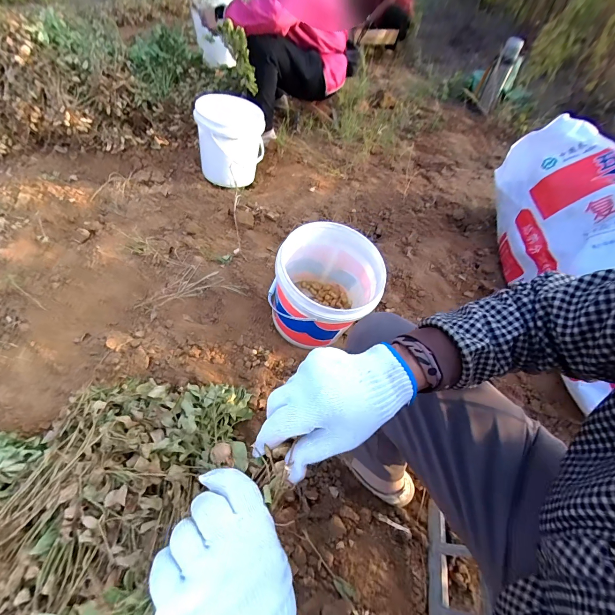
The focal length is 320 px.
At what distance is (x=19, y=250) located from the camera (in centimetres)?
107.0

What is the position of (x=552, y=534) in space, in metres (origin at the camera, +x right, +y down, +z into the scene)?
(0.208, 0.192, 0.272)

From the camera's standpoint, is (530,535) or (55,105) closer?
(530,535)

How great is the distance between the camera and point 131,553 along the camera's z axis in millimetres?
536

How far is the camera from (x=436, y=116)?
1.74 m

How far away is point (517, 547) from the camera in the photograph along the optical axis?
1.171 feet

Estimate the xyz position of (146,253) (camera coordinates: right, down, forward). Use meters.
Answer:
(-0.522, -0.175, 1.041)

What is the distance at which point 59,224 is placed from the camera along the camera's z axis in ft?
3.76

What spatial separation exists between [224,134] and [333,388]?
43.19 inches

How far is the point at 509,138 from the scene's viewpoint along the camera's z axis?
5.656 ft

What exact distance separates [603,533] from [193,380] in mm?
707

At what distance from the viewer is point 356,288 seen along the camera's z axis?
90.5 centimetres

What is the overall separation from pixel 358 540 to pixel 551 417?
22.21 inches

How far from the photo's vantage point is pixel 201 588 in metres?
0.21

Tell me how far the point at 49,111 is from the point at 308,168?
1.04 meters

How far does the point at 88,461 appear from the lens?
0.59 metres

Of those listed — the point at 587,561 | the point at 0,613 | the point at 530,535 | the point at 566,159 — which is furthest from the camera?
the point at 566,159

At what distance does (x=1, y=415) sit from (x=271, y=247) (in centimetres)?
85.2

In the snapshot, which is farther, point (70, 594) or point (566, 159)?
point (566, 159)

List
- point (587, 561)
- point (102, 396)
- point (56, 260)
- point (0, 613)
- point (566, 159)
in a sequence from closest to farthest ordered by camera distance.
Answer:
1. point (587, 561)
2. point (0, 613)
3. point (102, 396)
4. point (566, 159)
5. point (56, 260)

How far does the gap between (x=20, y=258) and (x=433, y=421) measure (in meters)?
1.31

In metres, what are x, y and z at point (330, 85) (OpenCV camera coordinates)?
(0.095, -0.932, 1.348)
